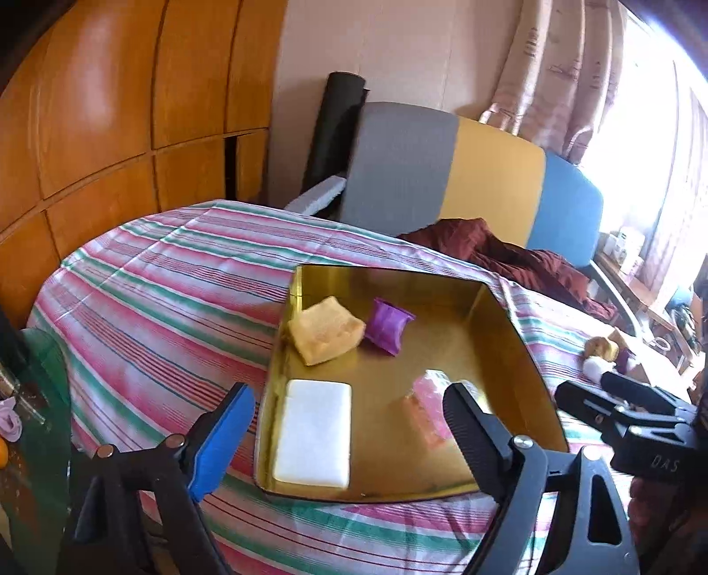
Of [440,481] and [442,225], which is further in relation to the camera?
[442,225]

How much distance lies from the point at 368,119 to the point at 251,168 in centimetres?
58.6

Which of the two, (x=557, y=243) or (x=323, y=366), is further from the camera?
(x=557, y=243)

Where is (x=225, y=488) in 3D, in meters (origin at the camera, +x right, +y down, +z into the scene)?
(-0.102, 0.150, 0.175)

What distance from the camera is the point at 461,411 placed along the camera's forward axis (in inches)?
3.75

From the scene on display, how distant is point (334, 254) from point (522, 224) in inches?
33.31

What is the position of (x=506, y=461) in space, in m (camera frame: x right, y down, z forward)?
(0.048, 0.046, 0.062)

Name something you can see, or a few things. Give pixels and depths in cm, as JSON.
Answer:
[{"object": "purple packet", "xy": [390, 325], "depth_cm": 31.4}, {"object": "yellow sponge", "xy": [325, 330], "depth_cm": 29.2}, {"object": "white block", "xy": [314, 434], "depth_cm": 20.9}, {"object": "gold tray", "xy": [509, 319], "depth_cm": 30.8}, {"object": "striped cloth", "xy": [146, 310], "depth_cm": 31.7}]

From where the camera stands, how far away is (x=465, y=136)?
806 mm

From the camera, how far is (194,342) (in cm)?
29.2

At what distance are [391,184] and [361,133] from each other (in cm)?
24.5

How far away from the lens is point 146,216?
54.2 centimetres

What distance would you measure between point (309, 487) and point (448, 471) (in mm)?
129

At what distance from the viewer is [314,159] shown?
1.031 m

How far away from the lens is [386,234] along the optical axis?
3.437ft

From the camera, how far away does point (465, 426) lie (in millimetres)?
91

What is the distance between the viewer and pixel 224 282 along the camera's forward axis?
15.18 inches

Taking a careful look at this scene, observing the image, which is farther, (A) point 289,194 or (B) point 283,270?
(A) point 289,194
